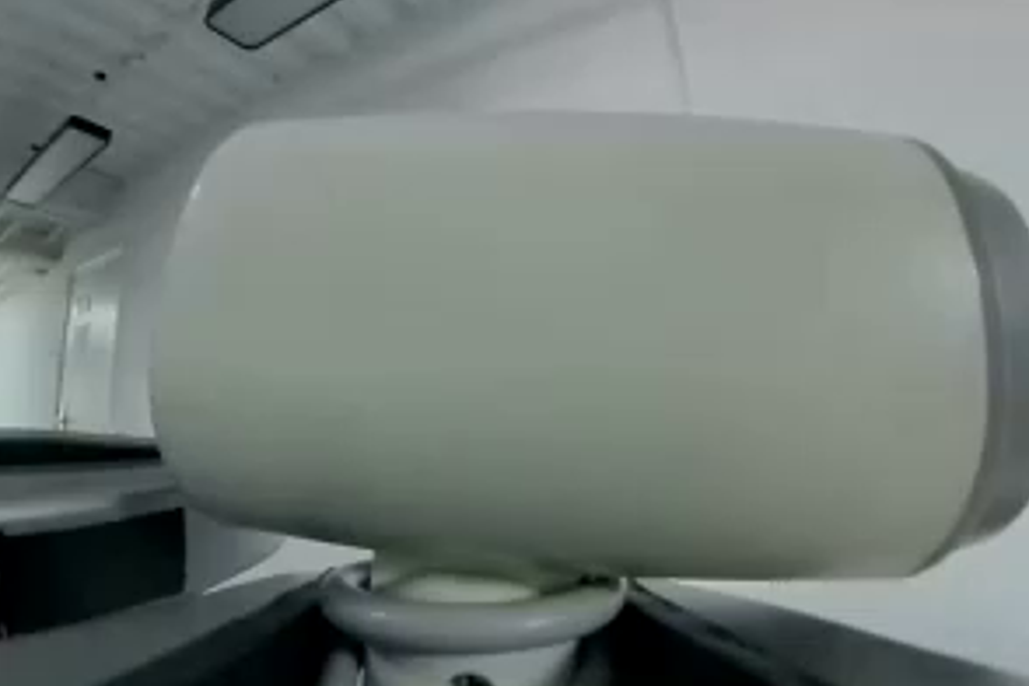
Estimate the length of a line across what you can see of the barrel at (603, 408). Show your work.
Real size ≈ 6.0 cm
Edges: (603, 117), (603, 572)
Apparent size = 572 - 117 = 455 px
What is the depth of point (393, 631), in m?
0.067
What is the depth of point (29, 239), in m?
3.082
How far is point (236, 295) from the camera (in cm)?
6.4
